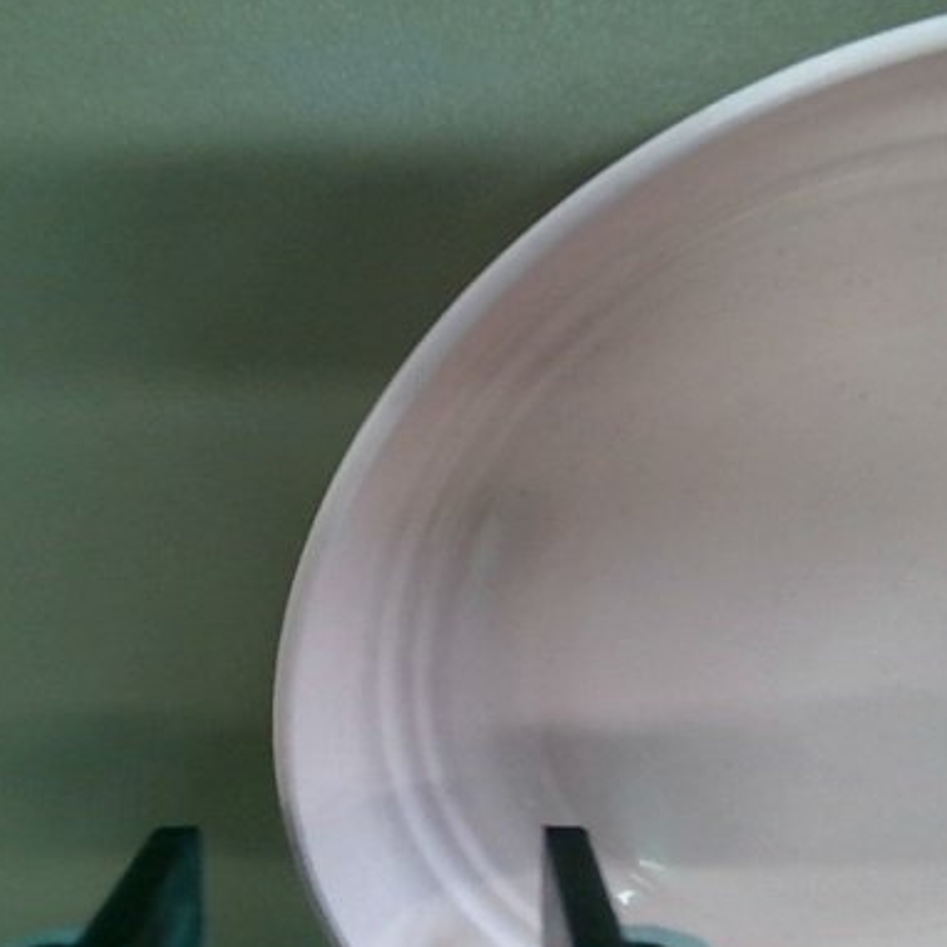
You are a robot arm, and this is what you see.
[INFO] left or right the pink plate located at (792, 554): right
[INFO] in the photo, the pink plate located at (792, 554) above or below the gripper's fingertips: above
